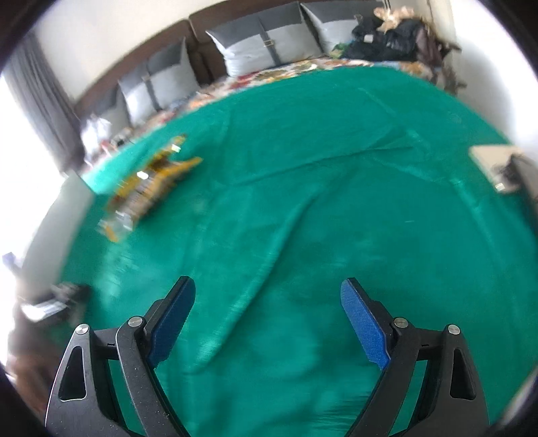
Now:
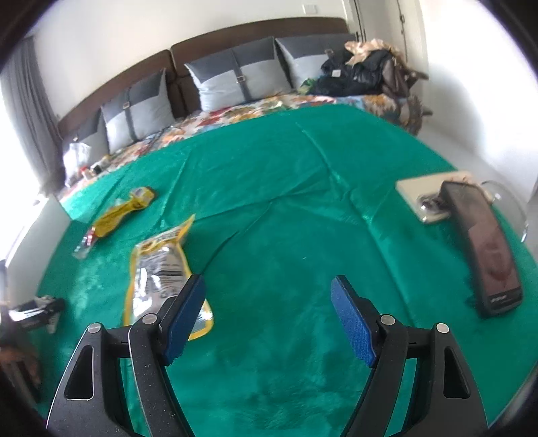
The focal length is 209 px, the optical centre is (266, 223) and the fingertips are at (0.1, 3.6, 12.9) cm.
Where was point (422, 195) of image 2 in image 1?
[494, 164]
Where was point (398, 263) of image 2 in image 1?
[492, 232]
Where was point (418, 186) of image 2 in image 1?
[491, 155]
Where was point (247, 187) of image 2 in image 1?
[317, 141]
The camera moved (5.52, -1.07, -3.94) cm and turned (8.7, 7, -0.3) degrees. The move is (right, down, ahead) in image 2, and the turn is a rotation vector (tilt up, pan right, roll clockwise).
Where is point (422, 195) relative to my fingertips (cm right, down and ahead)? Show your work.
In image 1: (494, 164)
Lens distortion: too large to triangulate
Depth by eye ≈ 19.2 cm
Right of the camera ≈ 18.3 cm
Down from the camera ≈ -3.3 cm
Offset = (right, down, depth) - fingertips = (18.3, -3.3, 19.2) - (0.1, 3.6, 12.9) = (18.2, -6.9, 6.3) cm
Between the fingers? no
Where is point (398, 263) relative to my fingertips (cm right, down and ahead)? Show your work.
In image 1: (492, 232)
Lens distortion: too large to triangulate
Depth by eye ≈ 15.4 cm
Right of the camera ≈ 11.7 cm
Down from the camera ≈ 3.5 cm
Offset = (right, down, depth) - fingertips = (11.7, 3.5, 15.4) - (0.1, 3.6, 12.9) = (11.6, -0.1, 2.5) cm
Between the fingers? no
